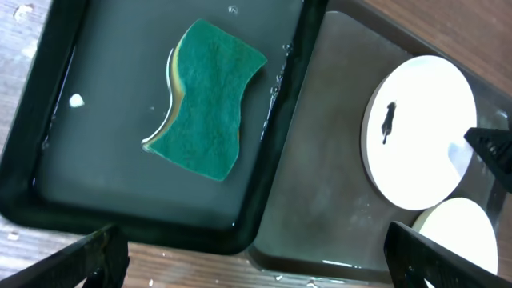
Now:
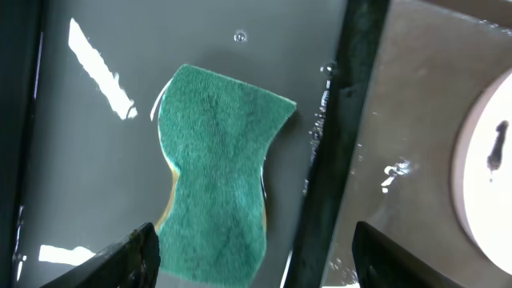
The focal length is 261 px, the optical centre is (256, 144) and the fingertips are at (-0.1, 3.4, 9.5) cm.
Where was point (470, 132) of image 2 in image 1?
[372, 106]
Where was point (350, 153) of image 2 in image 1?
[296, 97]
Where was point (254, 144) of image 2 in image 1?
[238, 79]
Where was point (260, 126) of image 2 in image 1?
[243, 68]
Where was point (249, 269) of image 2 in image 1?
[225, 167]
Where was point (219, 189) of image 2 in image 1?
[212, 106]
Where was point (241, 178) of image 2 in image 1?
[227, 102]
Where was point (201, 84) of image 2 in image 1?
[209, 33]
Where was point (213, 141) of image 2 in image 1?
[212, 72]
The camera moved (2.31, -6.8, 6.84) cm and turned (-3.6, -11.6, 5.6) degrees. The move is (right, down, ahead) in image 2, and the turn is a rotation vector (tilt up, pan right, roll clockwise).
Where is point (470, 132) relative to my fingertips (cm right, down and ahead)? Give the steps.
Same point in image 1: (372, 106)
Lens distortion: small
Corrected for the turn = (372, 106) rotated by (3.6, 11.6, -5.6) degrees = (439, 68)
Disparity in y = 68 - 132 = -64 px
Pixels from centre = 68 - 144 = -76 px
Depth = (focal length · move down - pixels from centre · move ahead) / disparity = (261 · (-6.8) - (-76) · 6.84) / (-64) = (-1774.8 - (-519.84)) / (-64) = -1254.96 / (-64) = 19.6 cm
Right of the camera ≈ 16.3 cm
Down from the camera ≈ -0.9 cm
From the fingertips = (right, down, depth) - fingertips = (16.3, -0.9, 19.6) - (-0.1, 3.4, 9.5) = (16.4, -4.3, 10.1) cm
Between the fingers? no
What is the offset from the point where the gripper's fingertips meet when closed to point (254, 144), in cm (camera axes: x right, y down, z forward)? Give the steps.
Same point in image 1: (238, 79)
Lens distortion: small
Corrected for the turn = (238, 79) rotated by (3.6, 11.6, -5.6) degrees = (284, 60)
Disparity in y = 60 - 144 = -84 px
Pixels from centre = 60 - 144 = -84 px
Depth = (focal length · move down - pixels from centre · move ahead) / disparity = (261 · (-6.8) - (-84) · 6.84) / (-84) = (-1774.8 - (-574.56)) / (-84) = -1200.24 / (-84) = 14.3 cm
Right of the camera = (x - centre x) · depth / focal length = (254 - 256) · 14.3 / 261 = -0.1 cm
Down from the camera = (y - centre y) · depth / focal length = (144 - 144) · 14.3 / 261 = 0.0 cm
From the fingertips = (right, down, depth) - fingertips = (-0.1, 0.0, 14.3) - (-0.1, 3.4, 9.5) = (0.0, -3.4, 4.8) cm
Between the fingers? no
